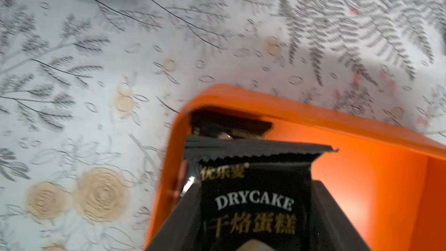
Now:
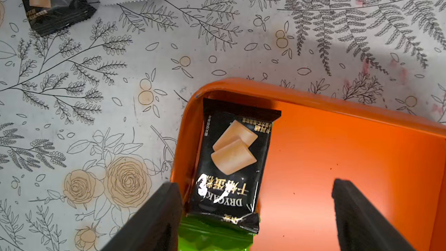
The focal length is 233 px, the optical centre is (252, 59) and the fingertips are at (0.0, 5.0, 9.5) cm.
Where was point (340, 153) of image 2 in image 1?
[329, 165]
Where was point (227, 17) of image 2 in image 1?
[217, 20]
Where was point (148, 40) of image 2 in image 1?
[128, 41]
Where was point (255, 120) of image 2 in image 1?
[244, 132]
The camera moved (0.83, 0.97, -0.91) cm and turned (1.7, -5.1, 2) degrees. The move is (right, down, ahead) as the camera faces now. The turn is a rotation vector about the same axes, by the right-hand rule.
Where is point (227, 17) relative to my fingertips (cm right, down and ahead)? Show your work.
In image 1: (217, 20)
Lens distortion: small
Without the rotation = (217, 20) rotated by (-1.7, 5.1, -2) degrees = (237, 28)
Parallax in y = 28 − 17 = 11 px
Pixels from centre = 28 − 59 = -31 px
Depth = (focal length × move down − pixels from centre × move ahead) ÷ parallax = (233 × 0.97 − (-31) × (-0.91)) ÷ 11 = (226.01 − 28.21) ÷ 11 = 197.8 ÷ 11 = 18.0 cm
Right of the camera ≈ -2.0 cm
Down from the camera ≈ -3.1 cm
Offset = (right, down, depth) − fingertips = (-2.0, -3.1, 18.0) − (0.0, 5.0, 9.5) = (-2.0, -8.1, 8.5) cm
Between the fingers? no
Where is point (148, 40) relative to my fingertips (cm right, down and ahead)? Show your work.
In image 1: (128, 41)
Lens distortion: small
Without the rotation = (128, 41) rotated by (-1.7, 5.1, -2) degrees = (153, 52)
Parallax in y = 52 − 40 = 12 px
Pixels from centre = 52 − 59 = -7 px
Depth = (focal length × move down − pixels from centre × move ahead) ÷ parallax = (233 × 0.97 − (-7) × (-0.91)) ÷ 12 = (226.01 − 6.37) ÷ 12 = 219.64 ÷ 12 = 18.3 cm
Right of the camera = (x − centre x) × depth ÷ focal length = (148 − 252) × 18.3 ÷ 233 = -8.2 cm
Down from the camera = (y − centre y) × depth ÷ focal length = (40 − 59) × 18.3 ÷ 233 = -1.5 cm
Offset = (right, down, depth) − fingertips = (-8.2, -1.5, 18.3) − (0.0, 5.0, 9.5) = (-8.2, -6.5, 8.8) cm
Between the fingers? no
